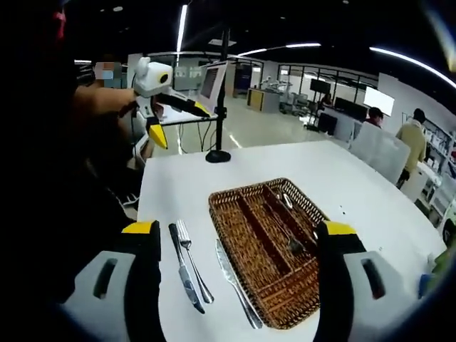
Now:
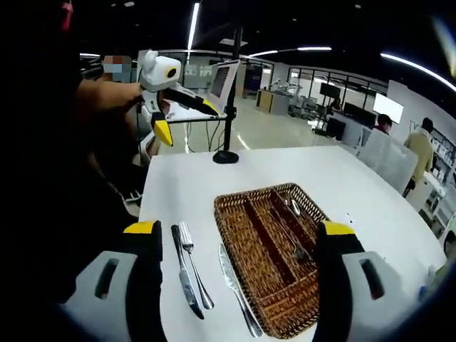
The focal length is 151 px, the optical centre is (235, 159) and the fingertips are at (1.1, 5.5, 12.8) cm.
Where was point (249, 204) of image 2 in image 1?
[242, 199]
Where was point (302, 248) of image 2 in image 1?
[296, 240]
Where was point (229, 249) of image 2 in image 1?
[225, 242]
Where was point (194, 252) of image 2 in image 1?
[192, 249]
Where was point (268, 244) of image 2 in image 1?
[262, 237]
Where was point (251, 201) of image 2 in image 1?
[244, 197]
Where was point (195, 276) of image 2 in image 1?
[194, 271]
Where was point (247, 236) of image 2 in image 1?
[242, 230]
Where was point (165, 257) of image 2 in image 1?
[164, 257]
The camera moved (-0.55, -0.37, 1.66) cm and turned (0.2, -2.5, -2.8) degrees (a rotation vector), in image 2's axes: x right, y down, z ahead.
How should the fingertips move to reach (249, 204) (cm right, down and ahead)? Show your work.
Same point in image 1: (242, 199)
Lens distortion: small
With the camera's turn undone = (242, 199) rotated by (-0.2, 2.5, 2.8) degrees = (247, 200)
Shift in y = 200 - 204 = -4 px, too small to triangulate
Depth by eye ≈ 36.3 cm
Right of the camera ≈ 3.3 cm
Down from the camera ≈ 11.2 cm
From the fingertips = (right, down, depth) - fingertips = (3.3, 11.2, 36.3) - (1.1, 5.5, 12.8) = (2.2, 5.7, 23.5) cm
Would the fingertips close on that exact spot? no
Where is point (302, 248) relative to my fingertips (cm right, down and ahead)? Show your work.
Same point in image 1: (296, 240)
Lens distortion: too large to triangulate
Depth by eye ≈ 28.1 cm
Right of the camera ≈ 15.5 cm
Down from the camera ≈ 20.8 cm
From the fingertips = (right, down, depth) - fingertips = (15.5, 20.8, 28.1) - (1.1, 5.5, 12.8) = (14.4, 15.3, 15.3) cm
Would the fingertips close on that exact spot? no
